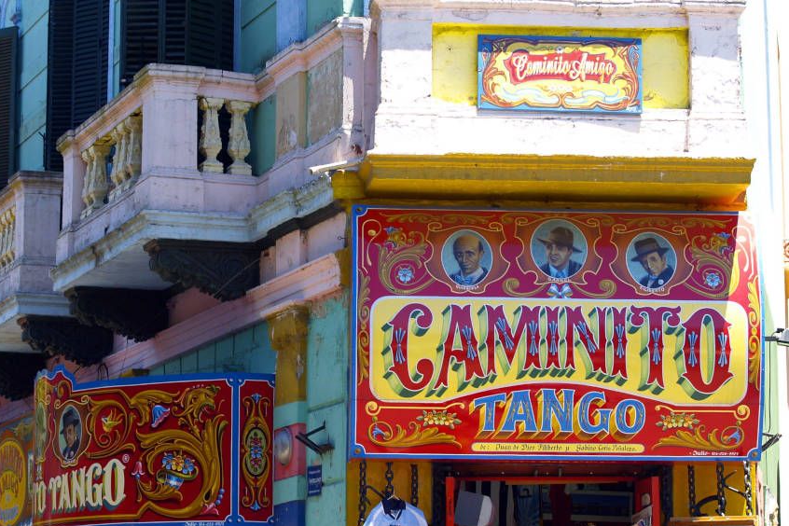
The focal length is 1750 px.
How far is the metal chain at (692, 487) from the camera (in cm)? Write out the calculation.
Endpoints: (690, 465), (695, 516)
Actual size ≈ 31.9 cm
Size in the image = sqrt((695 - 690)^2 + (516 - 465)^2) = 51 px
Distance from the camera = focal length * actual size / size in the image = 1750 * 31.9 / 51 = 1094.6 cm
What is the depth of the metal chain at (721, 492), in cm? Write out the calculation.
Endpoints: (721, 462), (721, 515)
Actual size ≈ 32.9 cm
Size in the image = 515 - 462 = 53 px
Distance from the camera = focal length * actual size / size in the image = 1750 * 32.9 / 53 = 1086.3 cm
